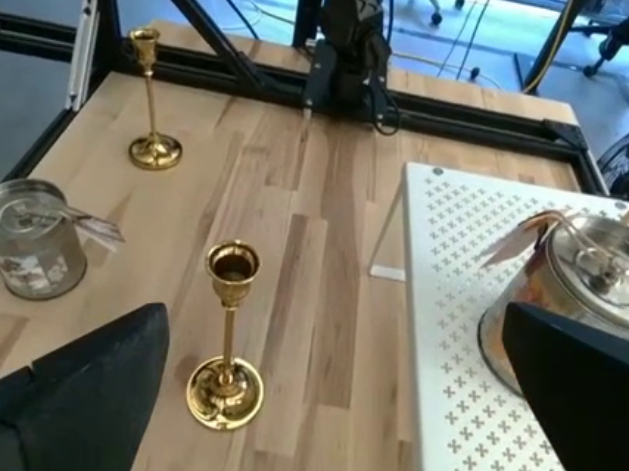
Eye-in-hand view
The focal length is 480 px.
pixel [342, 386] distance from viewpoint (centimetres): 44.5
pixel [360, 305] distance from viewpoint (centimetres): 50.9
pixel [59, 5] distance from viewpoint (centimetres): 255.4
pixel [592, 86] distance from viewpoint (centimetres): 285.5
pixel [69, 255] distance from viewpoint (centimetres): 43.9
